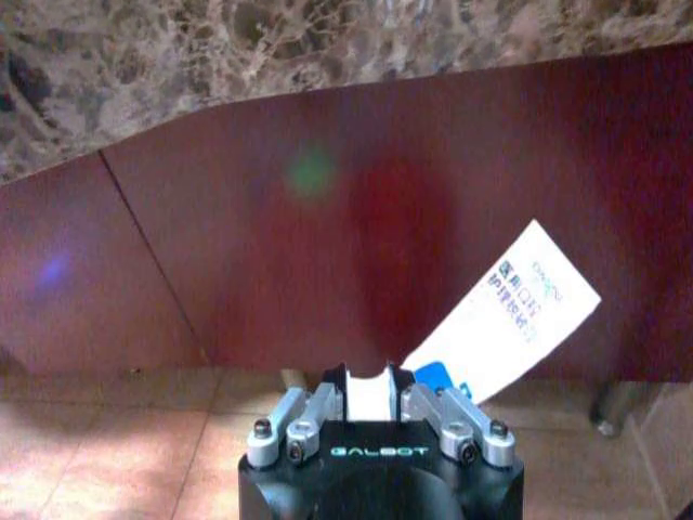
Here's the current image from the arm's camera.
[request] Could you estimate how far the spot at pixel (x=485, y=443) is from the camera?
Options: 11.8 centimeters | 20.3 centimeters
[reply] 11.8 centimeters
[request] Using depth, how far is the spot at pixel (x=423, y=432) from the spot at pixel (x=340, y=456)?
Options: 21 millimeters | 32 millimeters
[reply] 32 millimeters
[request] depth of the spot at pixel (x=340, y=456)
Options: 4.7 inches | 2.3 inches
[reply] 4.7 inches
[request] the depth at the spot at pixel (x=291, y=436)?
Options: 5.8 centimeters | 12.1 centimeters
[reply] 12.1 centimeters
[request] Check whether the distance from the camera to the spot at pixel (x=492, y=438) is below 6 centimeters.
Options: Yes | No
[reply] No
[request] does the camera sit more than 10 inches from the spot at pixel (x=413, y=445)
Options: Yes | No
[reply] No
